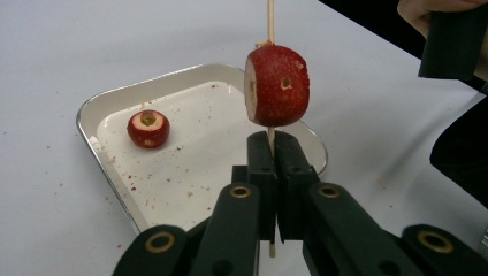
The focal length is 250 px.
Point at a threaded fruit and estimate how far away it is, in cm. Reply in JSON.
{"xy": [276, 85], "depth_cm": 7.4}
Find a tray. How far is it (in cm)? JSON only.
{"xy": [91, 108], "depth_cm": 18.5}
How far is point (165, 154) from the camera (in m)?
0.19
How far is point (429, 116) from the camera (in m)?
0.30
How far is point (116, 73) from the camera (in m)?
0.24
